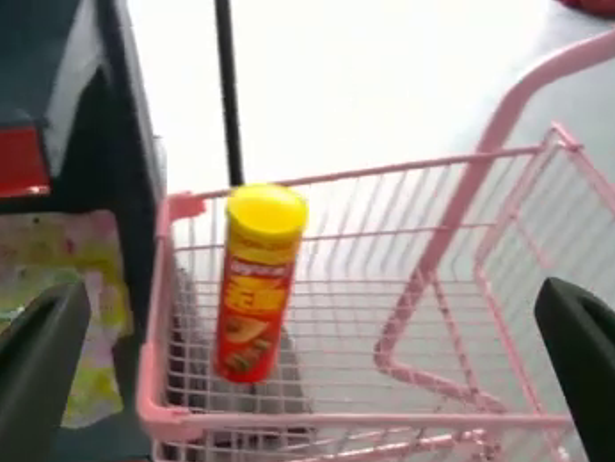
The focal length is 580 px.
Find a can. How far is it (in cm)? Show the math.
Pixel: (269, 210)
Endpoints: (223, 281), (290, 287)
Size in pixels = √((290 - 223)² + (287 - 281)²) = 67 px
Actual size ≈ 6.1 cm
Distance = focal length · actual size / size in pixels = 580 · 6.1 / 67 = 52.8 cm
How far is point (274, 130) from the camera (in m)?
2.279
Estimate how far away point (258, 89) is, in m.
2.474
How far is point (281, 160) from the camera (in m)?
2.146
